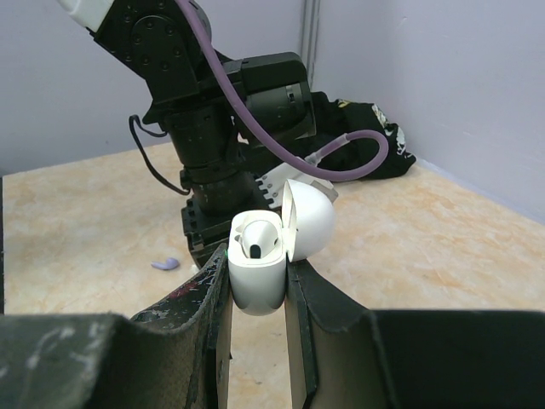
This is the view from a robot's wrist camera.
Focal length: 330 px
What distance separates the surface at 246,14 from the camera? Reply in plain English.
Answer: Approximately 74.8 centimeters.
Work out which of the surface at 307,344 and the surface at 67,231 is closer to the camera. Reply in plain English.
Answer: The surface at 307,344 is nearer.
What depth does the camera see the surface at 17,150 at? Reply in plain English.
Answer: About 63.6 centimeters from the camera.
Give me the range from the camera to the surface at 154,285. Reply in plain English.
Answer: 38.8 centimeters.
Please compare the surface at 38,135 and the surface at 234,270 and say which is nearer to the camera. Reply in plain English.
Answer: The surface at 234,270 is the nearer one.
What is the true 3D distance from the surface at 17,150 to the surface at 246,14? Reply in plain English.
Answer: roughly 55.4 centimeters
